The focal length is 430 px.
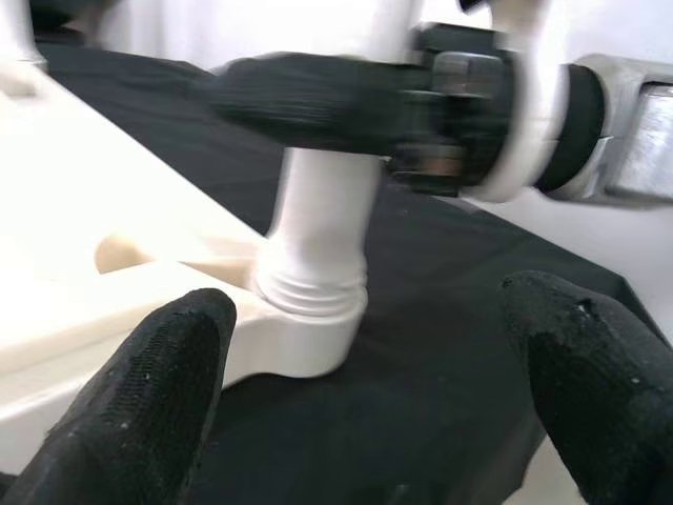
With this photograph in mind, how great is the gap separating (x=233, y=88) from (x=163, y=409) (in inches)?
3.38

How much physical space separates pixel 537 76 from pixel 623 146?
0.039m

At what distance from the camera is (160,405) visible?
6.6 cm

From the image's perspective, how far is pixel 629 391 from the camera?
62 mm

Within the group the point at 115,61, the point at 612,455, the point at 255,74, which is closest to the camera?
the point at 612,455

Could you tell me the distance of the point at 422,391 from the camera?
0.735 ft

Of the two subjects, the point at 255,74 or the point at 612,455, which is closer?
the point at 612,455

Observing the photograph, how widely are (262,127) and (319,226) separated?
2.17 inches

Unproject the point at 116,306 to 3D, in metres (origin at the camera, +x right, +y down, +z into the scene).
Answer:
(-0.070, 0.015, 0.134)

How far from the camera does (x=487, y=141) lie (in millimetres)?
133

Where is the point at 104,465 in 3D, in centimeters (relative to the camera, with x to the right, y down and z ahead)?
(-3.1, 2.7, 5.6)

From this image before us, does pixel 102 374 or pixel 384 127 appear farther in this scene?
pixel 384 127

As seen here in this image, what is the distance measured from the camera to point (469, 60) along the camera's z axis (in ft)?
0.413

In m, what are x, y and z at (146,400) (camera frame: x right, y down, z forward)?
(-0.029, 0.021, 0.064)

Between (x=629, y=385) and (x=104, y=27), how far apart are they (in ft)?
3.795

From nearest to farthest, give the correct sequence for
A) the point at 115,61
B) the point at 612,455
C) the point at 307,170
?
the point at 612,455, the point at 307,170, the point at 115,61

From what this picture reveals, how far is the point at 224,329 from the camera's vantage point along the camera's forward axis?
0.294 feet

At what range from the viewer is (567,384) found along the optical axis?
0.073m

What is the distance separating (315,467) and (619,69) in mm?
177

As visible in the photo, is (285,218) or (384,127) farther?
(285,218)

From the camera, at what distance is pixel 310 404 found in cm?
20.0

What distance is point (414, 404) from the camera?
0.709 ft

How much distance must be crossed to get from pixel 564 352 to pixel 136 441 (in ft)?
0.225
